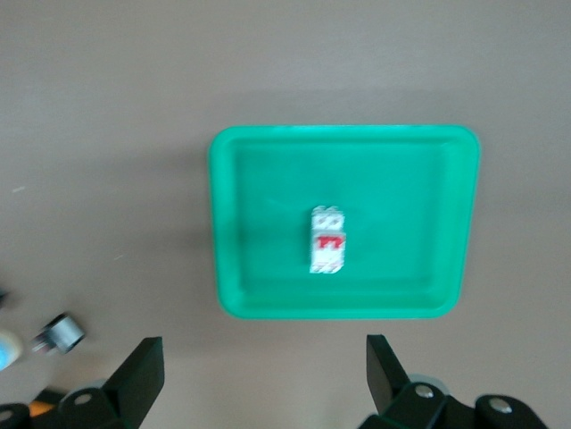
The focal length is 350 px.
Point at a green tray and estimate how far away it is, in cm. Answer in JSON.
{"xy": [401, 180], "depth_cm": 45.8}
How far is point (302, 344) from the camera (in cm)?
52.9
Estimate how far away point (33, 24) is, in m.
0.410
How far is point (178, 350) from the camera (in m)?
0.534
